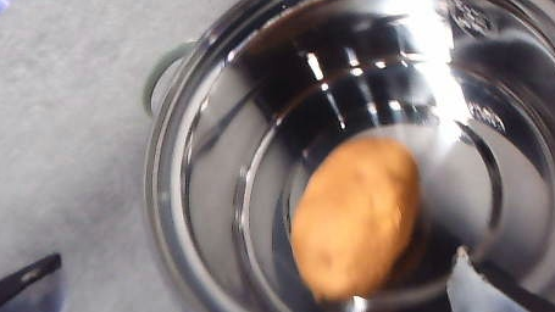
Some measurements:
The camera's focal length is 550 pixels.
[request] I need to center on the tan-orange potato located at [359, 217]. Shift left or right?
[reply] Confirmed: right.
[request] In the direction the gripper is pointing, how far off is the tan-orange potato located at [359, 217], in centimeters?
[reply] About 13.5 cm, forward only.
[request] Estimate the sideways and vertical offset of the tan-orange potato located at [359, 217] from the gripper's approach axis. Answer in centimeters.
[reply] Go 5.1 cm right and 5.5 cm down.
